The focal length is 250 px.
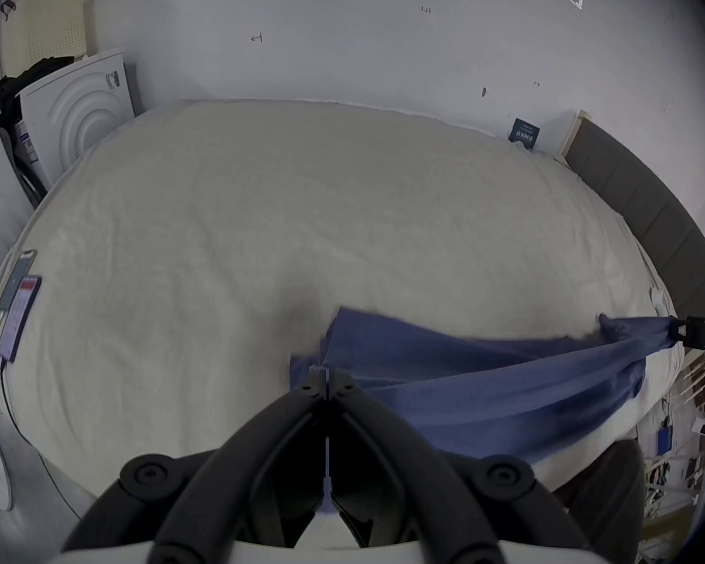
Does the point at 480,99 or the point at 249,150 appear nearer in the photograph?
the point at 249,150

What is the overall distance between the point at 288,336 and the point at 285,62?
3.583 ft

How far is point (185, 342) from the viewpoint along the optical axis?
0.702 ft

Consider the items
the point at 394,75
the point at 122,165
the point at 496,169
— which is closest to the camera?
the point at 122,165

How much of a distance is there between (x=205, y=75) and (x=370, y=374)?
51.03 inches

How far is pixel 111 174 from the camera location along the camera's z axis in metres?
0.32

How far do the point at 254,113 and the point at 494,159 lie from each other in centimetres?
66.9

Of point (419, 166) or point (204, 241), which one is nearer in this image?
point (204, 241)

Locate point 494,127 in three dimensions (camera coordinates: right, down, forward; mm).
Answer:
(715, -728, 963)

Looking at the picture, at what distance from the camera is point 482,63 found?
71.7 centimetres

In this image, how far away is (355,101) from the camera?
28.14 inches

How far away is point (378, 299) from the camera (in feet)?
0.92

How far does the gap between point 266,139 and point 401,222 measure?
32.9 cm

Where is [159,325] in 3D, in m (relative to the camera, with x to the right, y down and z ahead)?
(-0.203, 0.051, 0.215)

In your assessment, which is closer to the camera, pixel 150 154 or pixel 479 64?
pixel 150 154

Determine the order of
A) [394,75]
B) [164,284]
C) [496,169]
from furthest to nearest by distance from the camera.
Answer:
[394,75], [496,169], [164,284]

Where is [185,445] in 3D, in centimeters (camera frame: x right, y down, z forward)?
(-14.4, 15.2, 16.3)

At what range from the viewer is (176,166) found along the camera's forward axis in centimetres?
35.2

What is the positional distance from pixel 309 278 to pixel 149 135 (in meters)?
0.58

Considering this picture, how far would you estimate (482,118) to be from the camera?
933mm

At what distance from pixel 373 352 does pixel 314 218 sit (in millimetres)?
190

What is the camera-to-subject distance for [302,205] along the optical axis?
0.34 m

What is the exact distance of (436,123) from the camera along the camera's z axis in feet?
2.23
